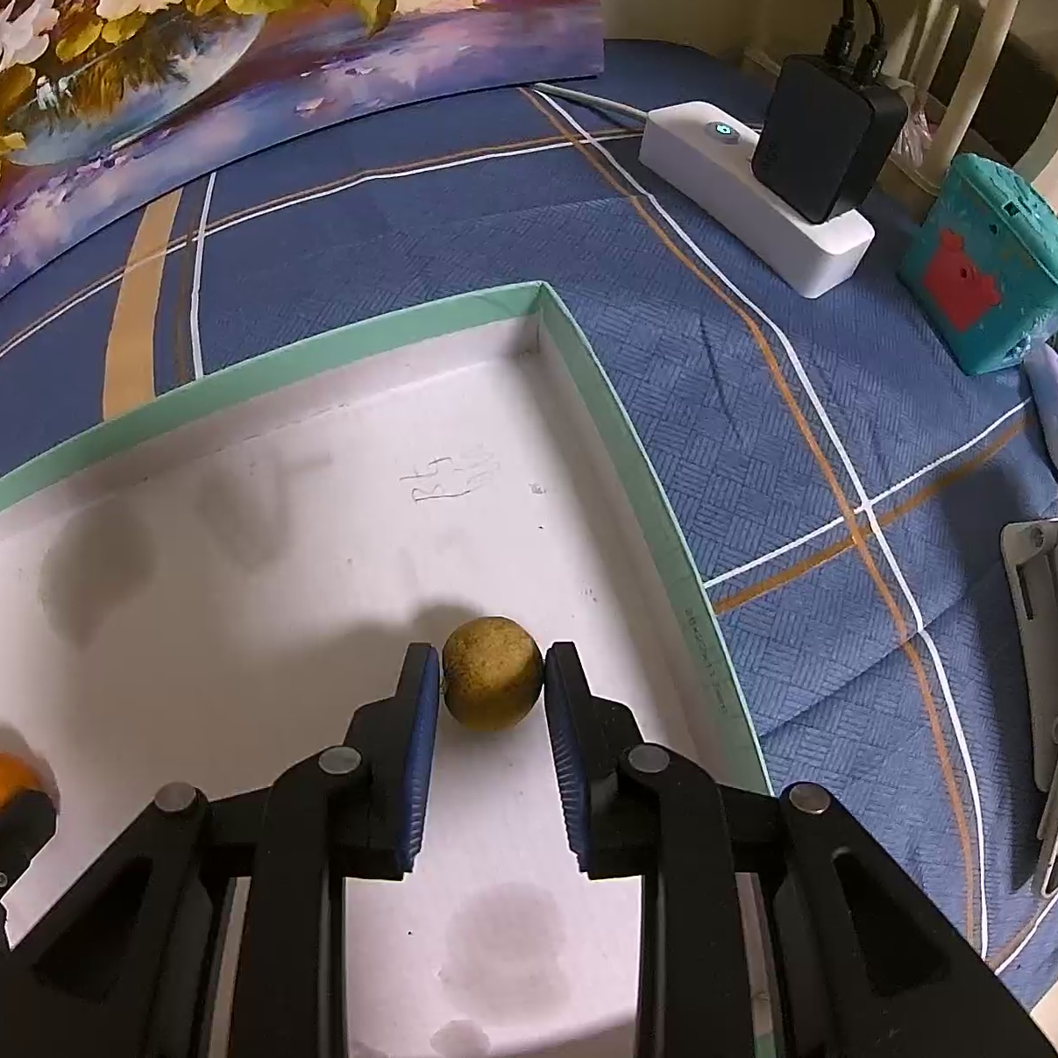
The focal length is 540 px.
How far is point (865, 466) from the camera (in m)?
0.151
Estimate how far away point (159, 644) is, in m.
0.143
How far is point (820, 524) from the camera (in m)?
0.147
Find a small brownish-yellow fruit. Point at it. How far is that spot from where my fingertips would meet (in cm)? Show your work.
Where the fingertips would meet: at (488, 669), depth ≈ 12.9 cm
Small brownish-yellow fruit: at (493, 682), depth ≈ 11.4 cm
Ahead = object depth - fingertip depth = 11.4 - 12.9 = -1.5 cm
Right of the fingertips ≈ 0.1 cm
Down from the fingertips ≈ -0.1 cm
Straight-line distance = √(ahead² + right² + down²) = √((-1.5)² + 0.1² + (-0.1)²) = 1.5 cm
